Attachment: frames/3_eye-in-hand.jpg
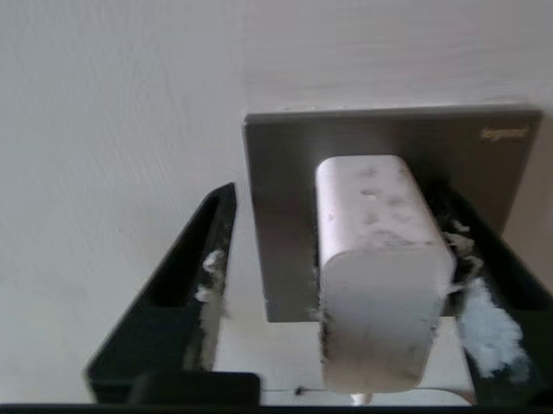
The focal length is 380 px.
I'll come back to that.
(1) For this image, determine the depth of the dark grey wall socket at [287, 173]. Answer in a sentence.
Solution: The distance between the lens and the dark grey wall socket at [287, 173] is 11.8 cm.
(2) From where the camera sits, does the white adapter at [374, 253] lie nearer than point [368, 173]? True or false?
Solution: True.
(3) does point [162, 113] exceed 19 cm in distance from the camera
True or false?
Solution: False.
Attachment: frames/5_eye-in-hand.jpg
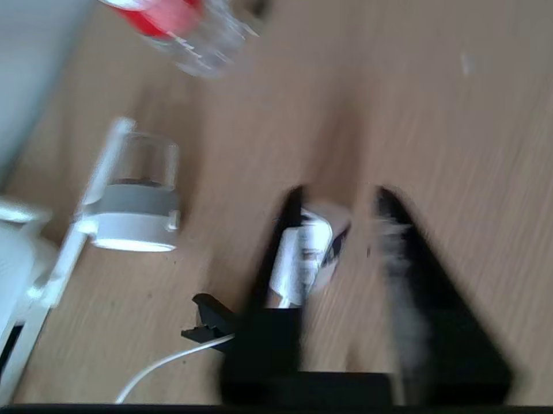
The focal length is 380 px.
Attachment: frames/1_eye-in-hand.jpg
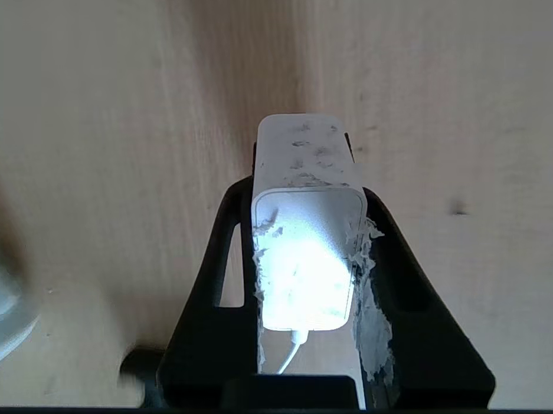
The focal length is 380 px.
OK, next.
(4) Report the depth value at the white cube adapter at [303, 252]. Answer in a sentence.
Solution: Relative to the camera, the white cube adapter at [303, 252] sits at a depth of 10.4 cm.
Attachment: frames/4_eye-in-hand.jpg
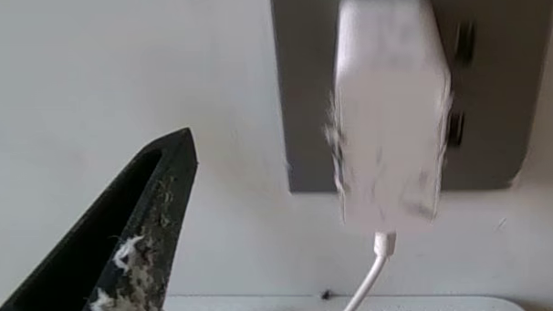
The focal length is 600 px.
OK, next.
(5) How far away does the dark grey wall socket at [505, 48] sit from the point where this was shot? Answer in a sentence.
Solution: The z-distance from the camera to the dark grey wall socket at [505, 48] is 19.0 cm.
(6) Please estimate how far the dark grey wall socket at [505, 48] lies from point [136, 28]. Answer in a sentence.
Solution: In the real scene, the dark grey wall socket at [505, 48] and point [136, 28] are separated by 12.8 cm, point to point.
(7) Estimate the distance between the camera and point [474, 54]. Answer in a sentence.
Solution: Relative to the camera, point [474, 54] sits at a depth of 19.2 cm.
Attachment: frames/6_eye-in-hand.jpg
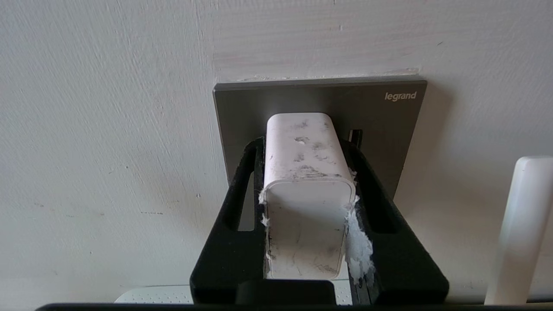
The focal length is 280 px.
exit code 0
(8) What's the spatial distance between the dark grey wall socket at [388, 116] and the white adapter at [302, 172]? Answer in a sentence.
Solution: A string stretched from the dark grey wall socket at [388, 116] to the white adapter at [302, 172] would measure 5.7 cm.
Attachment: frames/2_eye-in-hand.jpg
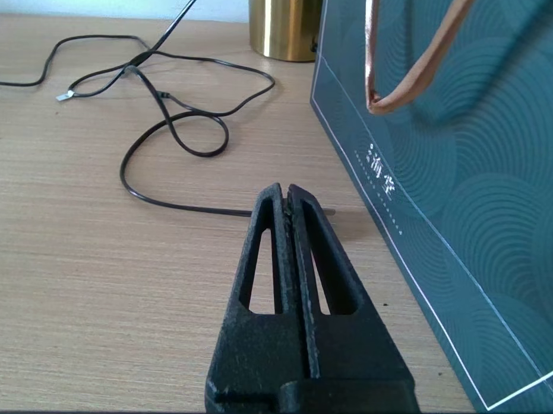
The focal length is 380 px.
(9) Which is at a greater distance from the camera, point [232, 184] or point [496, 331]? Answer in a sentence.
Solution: Of the pair point [232, 184] and point [496, 331], the one farther out is point [232, 184].
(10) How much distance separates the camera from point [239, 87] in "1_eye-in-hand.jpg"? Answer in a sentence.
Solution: Along the camera's viewing axis, point [239, 87] in "1_eye-in-hand.jpg" is 16.4 cm out.
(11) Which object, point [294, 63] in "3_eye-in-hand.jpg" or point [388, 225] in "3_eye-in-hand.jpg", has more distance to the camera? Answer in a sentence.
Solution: When point [294, 63] in "3_eye-in-hand.jpg" and point [388, 225] in "3_eye-in-hand.jpg" are compared by camera distance, the farther is point [294, 63] in "3_eye-in-hand.jpg".
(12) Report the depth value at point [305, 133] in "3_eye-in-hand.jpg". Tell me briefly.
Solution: From the lens, point [305, 133] in "3_eye-in-hand.jpg" is about 11.0 cm away.
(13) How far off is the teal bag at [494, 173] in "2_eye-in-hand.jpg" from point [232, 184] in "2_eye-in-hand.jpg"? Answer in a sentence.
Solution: Measured in 3D, the distance from point [232, 184] in "2_eye-in-hand.jpg" to the teal bag at [494, 173] in "2_eye-in-hand.jpg" is 20.1 cm.
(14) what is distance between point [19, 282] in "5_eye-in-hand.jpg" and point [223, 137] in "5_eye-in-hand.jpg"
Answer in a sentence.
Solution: Point [223, 137] in "5_eye-in-hand.jpg" lies at a distance from point [19, 282] in "5_eye-in-hand.jpg" of about 21.8 cm.
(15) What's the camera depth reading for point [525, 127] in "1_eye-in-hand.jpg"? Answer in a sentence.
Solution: Point [525, 127] in "1_eye-in-hand.jpg" has a depth from the camera of 16.0 cm.
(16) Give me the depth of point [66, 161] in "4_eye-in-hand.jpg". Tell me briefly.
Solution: The depth of point [66, 161] in "4_eye-in-hand.jpg" is 25.2 cm.
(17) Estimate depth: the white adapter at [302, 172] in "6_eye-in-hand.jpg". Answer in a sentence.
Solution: The z-distance from the camera to the white adapter at [302, 172] in "6_eye-in-hand.jpg" is 9.0 cm.
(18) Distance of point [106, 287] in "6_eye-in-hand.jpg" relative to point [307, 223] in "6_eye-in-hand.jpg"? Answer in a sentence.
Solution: The straight-line distance between point [307, 223] in "6_eye-in-hand.jpg" and point [106, 287] in "6_eye-in-hand.jpg" is 20.0 cm.
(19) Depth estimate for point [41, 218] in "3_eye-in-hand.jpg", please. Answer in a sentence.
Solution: Seen from the camera, point [41, 218] in "3_eye-in-hand.jpg" lies at a depth of 15.1 cm.
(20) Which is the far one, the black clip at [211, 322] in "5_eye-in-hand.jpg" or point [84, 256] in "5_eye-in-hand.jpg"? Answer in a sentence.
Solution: For the black clip at [211, 322] in "5_eye-in-hand.jpg" versus point [84, 256] in "5_eye-in-hand.jpg", the deeper object is point [84, 256] in "5_eye-in-hand.jpg".
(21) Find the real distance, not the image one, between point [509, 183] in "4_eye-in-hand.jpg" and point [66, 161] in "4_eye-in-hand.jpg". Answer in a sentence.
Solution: Taking depth into account, point [509, 183] in "4_eye-in-hand.jpg" and point [66, 161] in "4_eye-in-hand.jpg" are 17.8 cm apart.
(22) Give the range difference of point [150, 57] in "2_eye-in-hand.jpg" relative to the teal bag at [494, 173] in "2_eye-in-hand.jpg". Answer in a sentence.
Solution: Point [150, 57] in "2_eye-in-hand.jpg" is farther from the camera than the teal bag at [494, 173] in "2_eye-in-hand.jpg" by 29.5 cm.
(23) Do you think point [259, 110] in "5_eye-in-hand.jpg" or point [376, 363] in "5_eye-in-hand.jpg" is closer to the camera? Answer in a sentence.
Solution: Comparing how far point [259, 110] in "5_eye-in-hand.jpg" and point [376, 363] in "5_eye-in-hand.jpg" are from the camera, the nearer is point [376, 363] in "5_eye-in-hand.jpg".
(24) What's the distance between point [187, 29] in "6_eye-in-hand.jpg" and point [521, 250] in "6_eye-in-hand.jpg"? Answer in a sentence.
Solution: Measured in 3D, the distance from point [187, 29] in "6_eye-in-hand.jpg" to point [521, 250] in "6_eye-in-hand.jpg" is 15.6 cm.
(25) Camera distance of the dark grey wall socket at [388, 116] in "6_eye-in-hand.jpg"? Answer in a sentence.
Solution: From where the picture was taken, the dark grey wall socket at [388, 116] in "6_eye-in-hand.jpg" is about 12.3 cm away.
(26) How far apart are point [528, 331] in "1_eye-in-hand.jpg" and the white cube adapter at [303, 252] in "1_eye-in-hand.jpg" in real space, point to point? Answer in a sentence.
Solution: From point [528, 331] in "1_eye-in-hand.jpg" to the white cube adapter at [303, 252] in "1_eye-in-hand.jpg" it is 15.0 cm.
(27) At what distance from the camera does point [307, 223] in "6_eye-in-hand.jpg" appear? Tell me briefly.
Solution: Point [307, 223] in "6_eye-in-hand.jpg" sits 9.7 cm from the camera.
